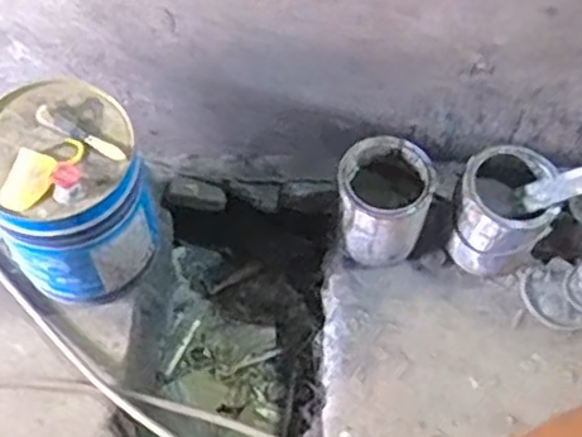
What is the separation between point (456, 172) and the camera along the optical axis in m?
1.65

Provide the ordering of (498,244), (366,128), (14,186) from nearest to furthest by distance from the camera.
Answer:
(14,186) < (498,244) < (366,128)

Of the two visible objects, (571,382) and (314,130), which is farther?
(314,130)

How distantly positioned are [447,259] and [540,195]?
9.56 inches

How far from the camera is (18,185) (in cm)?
121.7

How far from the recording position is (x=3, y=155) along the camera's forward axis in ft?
4.06

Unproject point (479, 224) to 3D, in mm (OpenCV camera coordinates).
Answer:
(341, 10, 1431)

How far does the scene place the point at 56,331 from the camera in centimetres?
147.4

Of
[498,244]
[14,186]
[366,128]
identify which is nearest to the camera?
[14,186]

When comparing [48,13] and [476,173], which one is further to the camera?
[476,173]

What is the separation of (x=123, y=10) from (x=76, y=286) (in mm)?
497

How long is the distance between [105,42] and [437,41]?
58.3cm

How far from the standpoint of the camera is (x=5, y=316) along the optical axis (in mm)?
1496

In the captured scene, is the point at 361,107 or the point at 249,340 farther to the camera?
the point at 249,340

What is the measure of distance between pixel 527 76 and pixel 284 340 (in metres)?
0.76

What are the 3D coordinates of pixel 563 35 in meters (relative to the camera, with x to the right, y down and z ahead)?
(0.463, -0.310, 1.346)

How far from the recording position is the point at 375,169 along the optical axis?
155.5 cm

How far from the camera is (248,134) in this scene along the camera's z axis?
1.61 meters

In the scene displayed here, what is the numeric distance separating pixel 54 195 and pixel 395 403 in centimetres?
69.9

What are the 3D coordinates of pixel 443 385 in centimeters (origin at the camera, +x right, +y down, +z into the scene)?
(27.6, 30.3, 142.5)

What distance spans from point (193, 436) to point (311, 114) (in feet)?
2.34

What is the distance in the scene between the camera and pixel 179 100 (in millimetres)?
1517

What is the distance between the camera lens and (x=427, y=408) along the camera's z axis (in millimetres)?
1406
